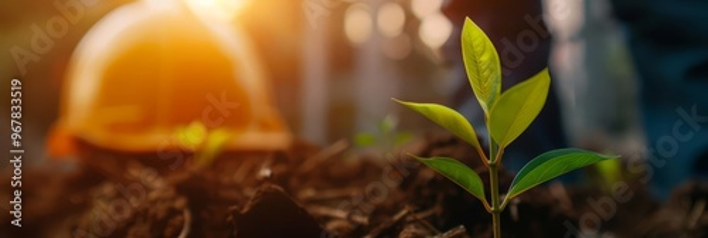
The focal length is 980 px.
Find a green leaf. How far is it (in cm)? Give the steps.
Position in the image: (552, 167)
Endpoints: (509, 189), (618, 156)
Span in pixels = √((618 - 509)² + (189 - 156)²) = 114 px
True span ≈ 6.0 cm
Depth = focal length · true span / span in pixels = 980 · 6.0 / 114 = 51.6 cm
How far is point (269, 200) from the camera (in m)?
0.569
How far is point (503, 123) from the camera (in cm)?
51.2
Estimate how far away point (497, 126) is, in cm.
51.3
